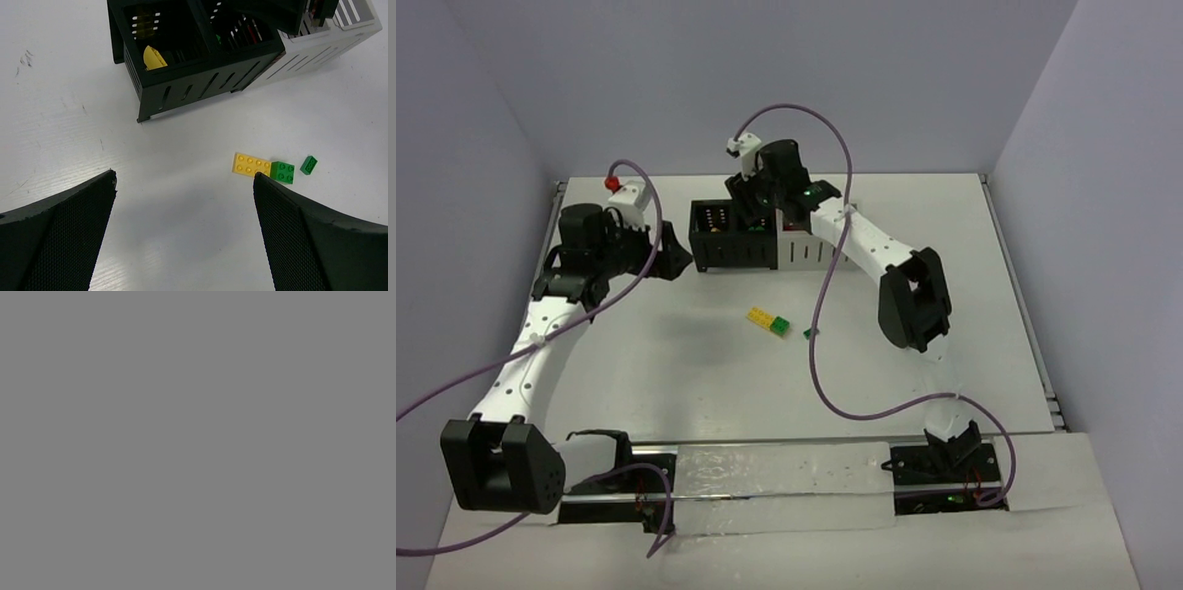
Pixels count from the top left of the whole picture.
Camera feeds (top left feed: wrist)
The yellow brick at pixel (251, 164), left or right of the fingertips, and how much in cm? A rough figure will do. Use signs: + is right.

10

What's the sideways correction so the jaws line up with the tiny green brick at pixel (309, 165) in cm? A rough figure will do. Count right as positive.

21

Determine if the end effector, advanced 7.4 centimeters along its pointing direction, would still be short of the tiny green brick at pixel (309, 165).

Yep.

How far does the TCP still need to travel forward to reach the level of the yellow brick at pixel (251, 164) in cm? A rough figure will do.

15

